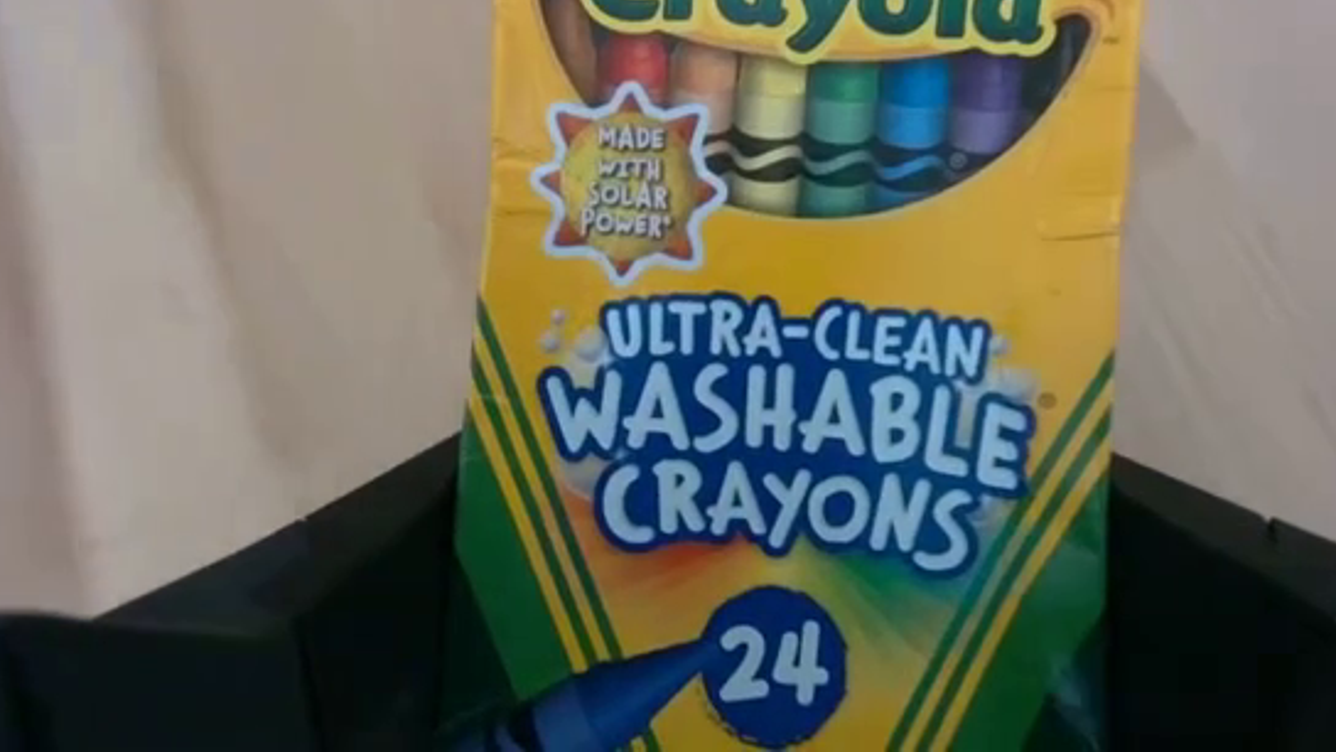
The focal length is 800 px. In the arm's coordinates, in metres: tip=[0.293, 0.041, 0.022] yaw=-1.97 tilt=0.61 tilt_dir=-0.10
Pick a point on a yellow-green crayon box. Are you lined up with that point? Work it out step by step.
Yellow-green crayon box: pixel (796, 335)
Where the gripper would land if lowered vertically: (748, 448)
Gap right in the image ≈ 0.008 m
Gap up in the image ≈ 0.010 m
Image right, in the arm's axes = (cos(yaw), sin(yaw)) = (cos(-1.97), sin(-1.97)) = (-0.389, -0.921)
Image up, in the arm's axes = (-sin(yaw), cos(yaw)) = (0.921, -0.389)
Move = gap right · image right + gap up · image up = 0.008 · (-0.389, -0.921) + 0.010 · (0.921, -0.389) = (0.006, -0.011) m
Target = tip + move = (0.293, 0.041) + (0.006, -0.011) = (0.299, 0.030) m
Distance to move = √(0.006² + (-0.011)²) = 0.013 m
Lined up (within 0.02 m)? 0.013 < 0.02, so yes
